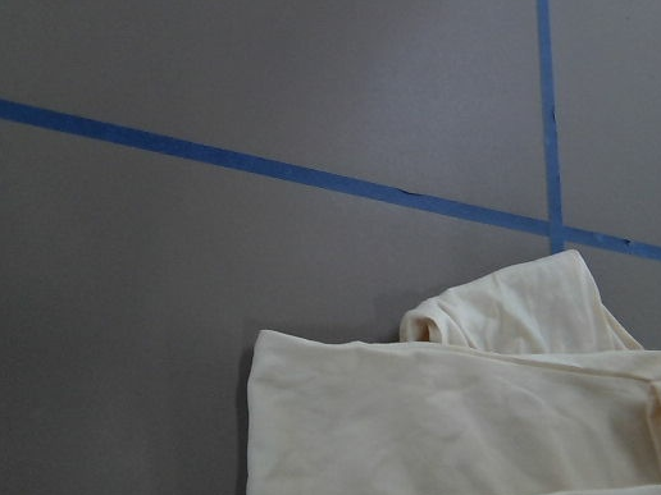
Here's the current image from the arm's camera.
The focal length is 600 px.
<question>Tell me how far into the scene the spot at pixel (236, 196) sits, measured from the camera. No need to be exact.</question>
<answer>Approx. 311 mm.</answer>
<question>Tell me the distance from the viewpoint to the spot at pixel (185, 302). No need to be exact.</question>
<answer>Approx. 287 mm.</answer>
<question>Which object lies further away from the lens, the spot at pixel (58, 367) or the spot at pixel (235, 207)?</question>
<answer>The spot at pixel (235, 207).</answer>
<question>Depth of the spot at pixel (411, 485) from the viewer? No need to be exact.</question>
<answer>Approx. 272 mm.</answer>
